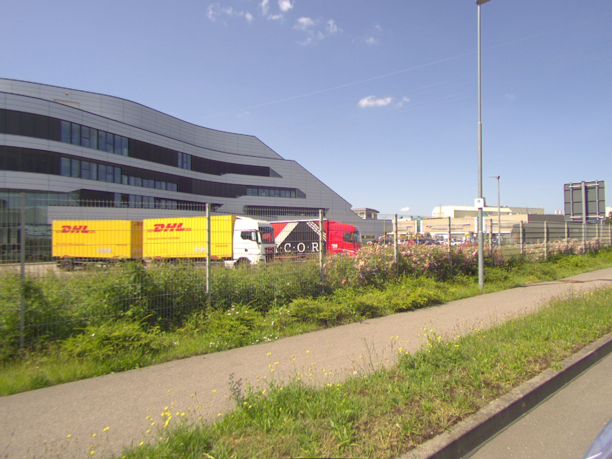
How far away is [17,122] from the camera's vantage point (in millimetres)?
45343

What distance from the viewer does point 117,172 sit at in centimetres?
5557

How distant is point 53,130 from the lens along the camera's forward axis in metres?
47.8

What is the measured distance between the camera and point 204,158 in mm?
72071

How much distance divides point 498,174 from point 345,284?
18062mm

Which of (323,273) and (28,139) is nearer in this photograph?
(323,273)

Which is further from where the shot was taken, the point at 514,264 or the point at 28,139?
the point at 28,139

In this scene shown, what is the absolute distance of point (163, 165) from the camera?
206 feet

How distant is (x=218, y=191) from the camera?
74648 millimetres

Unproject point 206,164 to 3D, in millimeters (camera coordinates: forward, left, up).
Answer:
(72528, 18681, 11885)

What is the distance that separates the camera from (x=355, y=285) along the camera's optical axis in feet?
27.8

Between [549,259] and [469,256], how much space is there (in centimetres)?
605

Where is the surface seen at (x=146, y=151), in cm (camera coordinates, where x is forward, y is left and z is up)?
(6018, 2475, 1164)

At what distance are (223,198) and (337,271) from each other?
6888 cm

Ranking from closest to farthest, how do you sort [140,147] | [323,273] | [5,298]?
[5,298], [323,273], [140,147]

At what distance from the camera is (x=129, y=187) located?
56913mm

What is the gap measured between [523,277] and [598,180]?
1532cm

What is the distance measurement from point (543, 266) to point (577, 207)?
13236 millimetres

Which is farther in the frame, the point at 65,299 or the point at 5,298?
the point at 65,299

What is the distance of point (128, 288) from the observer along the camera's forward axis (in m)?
6.07

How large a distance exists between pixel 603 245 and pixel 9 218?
2559 centimetres

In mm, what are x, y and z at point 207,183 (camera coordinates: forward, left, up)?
(72371, 18576, 8430)

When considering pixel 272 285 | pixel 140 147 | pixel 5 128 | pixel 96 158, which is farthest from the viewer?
pixel 140 147
